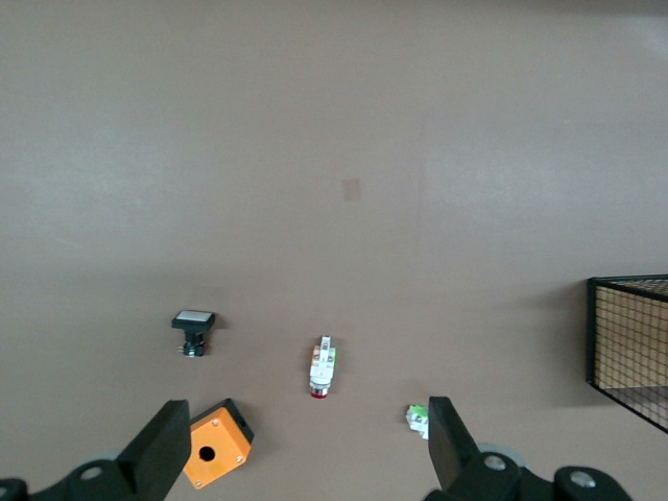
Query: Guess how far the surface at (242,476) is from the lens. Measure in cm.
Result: About 60 cm.
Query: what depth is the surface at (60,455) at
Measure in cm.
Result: About 59 cm.
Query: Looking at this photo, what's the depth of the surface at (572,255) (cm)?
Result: About 57 cm.
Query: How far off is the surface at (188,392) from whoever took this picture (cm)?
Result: About 58 cm.
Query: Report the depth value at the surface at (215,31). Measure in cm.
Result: About 53 cm.
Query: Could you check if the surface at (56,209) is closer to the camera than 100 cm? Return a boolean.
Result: True
